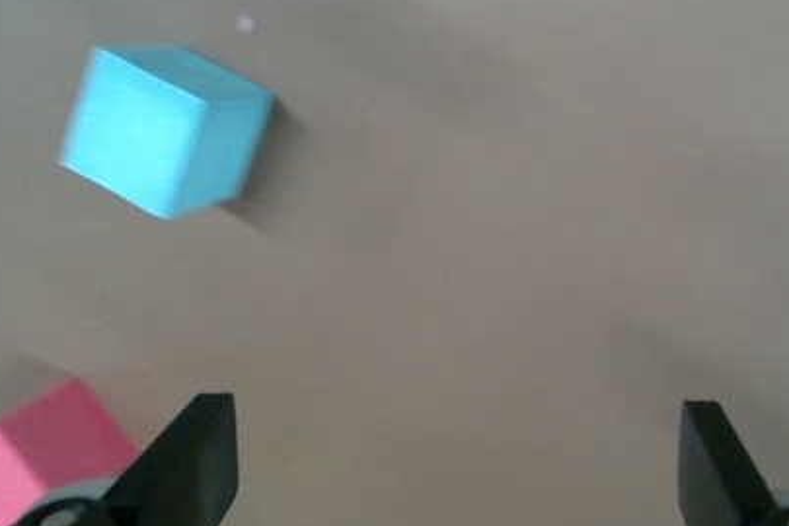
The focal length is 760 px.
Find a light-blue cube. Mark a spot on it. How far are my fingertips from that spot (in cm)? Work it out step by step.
Where the fingertips would meet: at (459, 438), depth ~ 16.4 cm
Light-blue cube: at (164, 131), depth ~ 33.7 cm
Forward = object depth - fingertip depth = 33.7 - 16.4 = 17.3 cm
Right of the fingertips ~ -14.3 cm
Down from the fingertips ~ -7.2 cm
Straight-line distance = sqrt(forward**2 + right**2 + down**2) = sqrt(17.3**2 + (-14.3)**2 + (-7.2)**2) = 23.6 cm
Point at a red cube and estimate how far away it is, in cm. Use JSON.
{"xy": [24, 460], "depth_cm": 39.2}
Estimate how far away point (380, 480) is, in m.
0.41
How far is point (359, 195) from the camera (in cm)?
38.6
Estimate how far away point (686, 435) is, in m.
0.14
